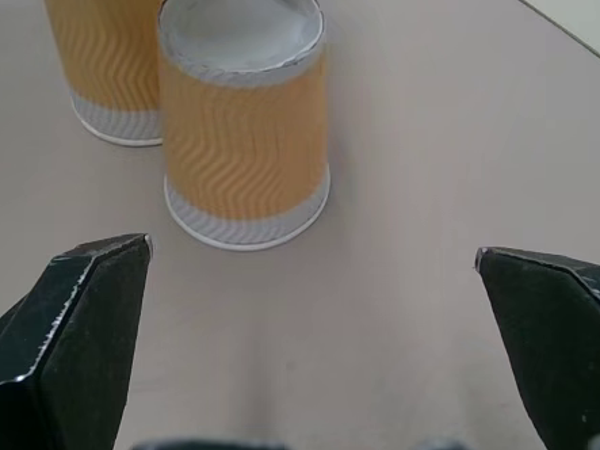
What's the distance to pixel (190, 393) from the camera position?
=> Roughly 192 millimeters
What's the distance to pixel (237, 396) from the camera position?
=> Roughly 192 millimeters
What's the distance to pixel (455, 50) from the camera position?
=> Roughly 309 millimeters
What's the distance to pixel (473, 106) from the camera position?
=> Roughly 284 millimeters
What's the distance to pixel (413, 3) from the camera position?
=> Roughly 333 millimeters
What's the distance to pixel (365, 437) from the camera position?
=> Roughly 187 millimeters
